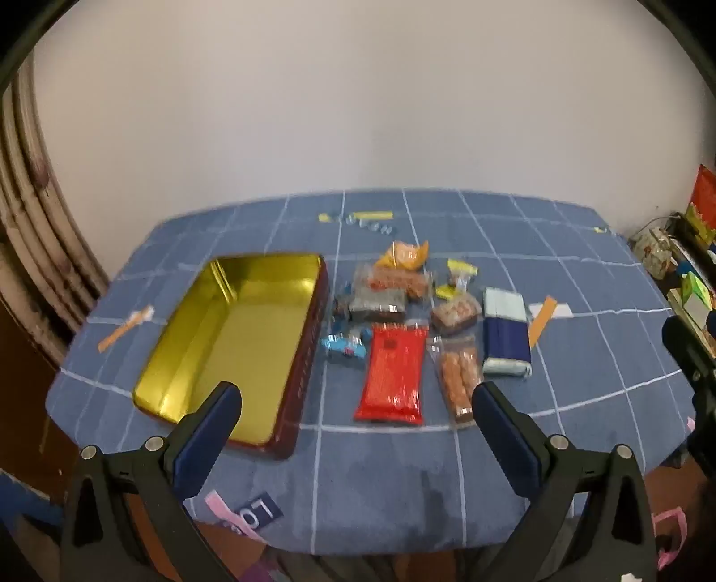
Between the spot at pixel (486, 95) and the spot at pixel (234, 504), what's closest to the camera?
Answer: spot at pixel (234, 504)
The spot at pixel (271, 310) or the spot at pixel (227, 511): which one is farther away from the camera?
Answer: spot at pixel (271, 310)
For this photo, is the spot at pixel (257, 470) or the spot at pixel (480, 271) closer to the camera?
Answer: spot at pixel (257, 470)
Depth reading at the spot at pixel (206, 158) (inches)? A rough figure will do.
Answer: 20
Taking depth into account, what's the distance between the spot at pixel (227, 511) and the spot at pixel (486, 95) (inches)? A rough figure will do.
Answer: 29
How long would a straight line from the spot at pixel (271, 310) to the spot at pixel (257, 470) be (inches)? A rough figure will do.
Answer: 8
